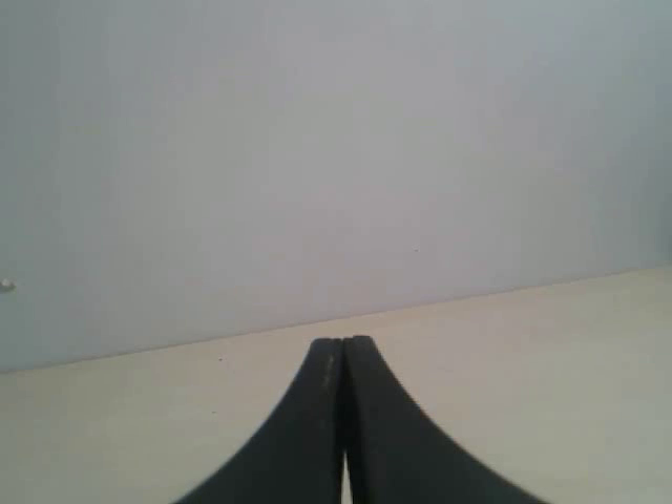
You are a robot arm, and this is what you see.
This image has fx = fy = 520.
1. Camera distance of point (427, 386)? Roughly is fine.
About 52 cm
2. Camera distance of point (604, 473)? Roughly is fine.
About 38 cm
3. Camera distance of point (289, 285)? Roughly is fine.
About 70 cm
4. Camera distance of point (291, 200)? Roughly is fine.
About 67 cm
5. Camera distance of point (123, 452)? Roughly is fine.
About 50 cm
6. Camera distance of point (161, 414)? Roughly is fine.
About 56 cm
